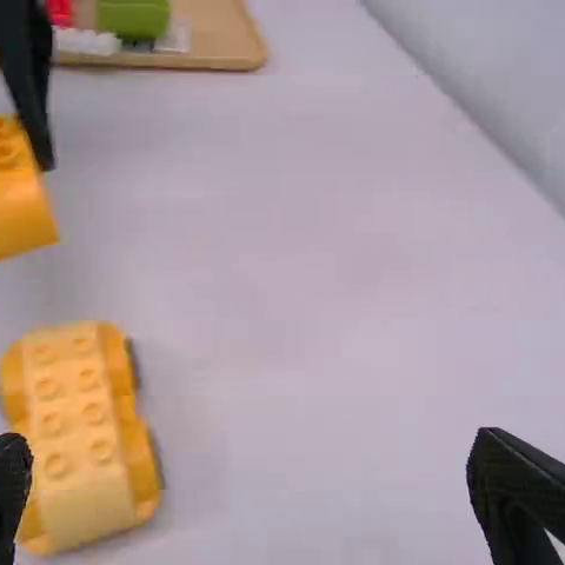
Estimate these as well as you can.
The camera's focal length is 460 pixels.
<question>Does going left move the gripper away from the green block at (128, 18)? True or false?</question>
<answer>False</answer>
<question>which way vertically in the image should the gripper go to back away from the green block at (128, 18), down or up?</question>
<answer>Down</answer>
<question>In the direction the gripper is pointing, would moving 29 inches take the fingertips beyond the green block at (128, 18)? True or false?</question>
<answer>True</answer>
